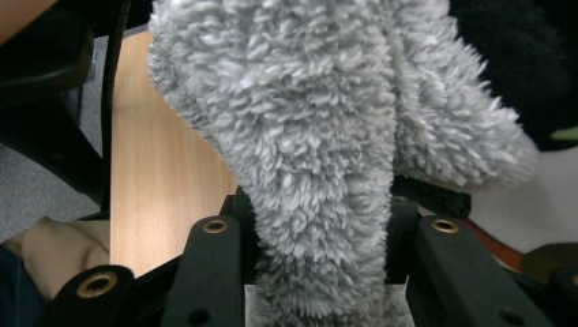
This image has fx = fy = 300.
**Question:** Out of the spot at (192, 135) and the spot at (409, 168), which is closer in?
**Answer:** spot at (409, 168)

**Question:** Say the depth of the cloth at pixel (321, 136). Give it in cm. Round it. Just the number.
**Answer:** 7

**Question:** What depth would a depth sensor at the camera report for the spot at (192, 260)? Give it in cm. Round it. Just the number.
**Answer:** 6

**Question:** Straight-line distance, the spot at (274, 294) to the cloth at pixel (321, 136)? Give it in cm. Round it. Just the number.
**Answer:** 4

**Question:** Give me the direct distance from the spot at (199, 202) to the spot at (438, 138). Give it in cm. Round it. Just the number.
**Answer:** 24

**Question:** Estimate the distance between the camera and the spot at (274, 294). Give it in cm. Round it. Just the number.
**Answer:** 8

**Question:** Which of the spot at (102, 202) or the spot at (438, 138) is the shorter distance from the camera?
**Answer:** spot at (438, 138)

